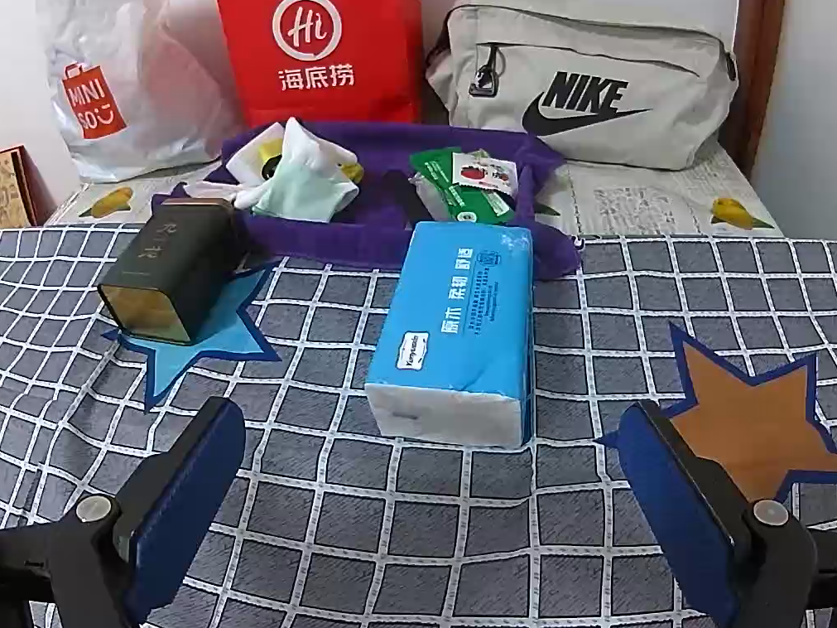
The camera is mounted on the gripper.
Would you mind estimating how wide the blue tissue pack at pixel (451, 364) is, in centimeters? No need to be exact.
about 9 centimeters

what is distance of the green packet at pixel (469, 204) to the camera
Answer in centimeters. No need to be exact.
about 46 centimeters

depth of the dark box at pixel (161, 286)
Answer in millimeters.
about 341 millimeters

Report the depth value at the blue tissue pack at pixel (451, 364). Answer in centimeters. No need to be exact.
about 28 centimeters

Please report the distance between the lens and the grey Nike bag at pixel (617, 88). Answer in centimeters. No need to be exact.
about 51 centimeters

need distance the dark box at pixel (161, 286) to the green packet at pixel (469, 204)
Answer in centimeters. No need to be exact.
about 27 centimeters

